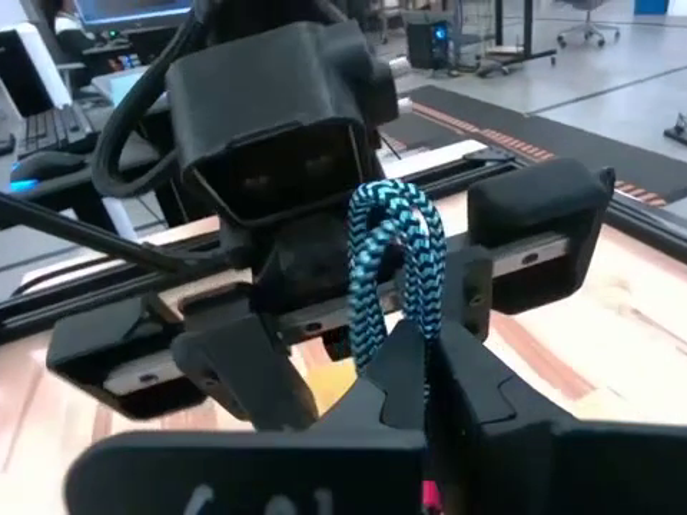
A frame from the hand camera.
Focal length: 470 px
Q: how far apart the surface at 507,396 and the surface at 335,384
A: 296 mm
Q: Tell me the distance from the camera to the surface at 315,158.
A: 132 mm
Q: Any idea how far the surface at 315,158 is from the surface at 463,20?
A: 5473 mm
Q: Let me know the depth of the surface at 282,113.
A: 120 mm
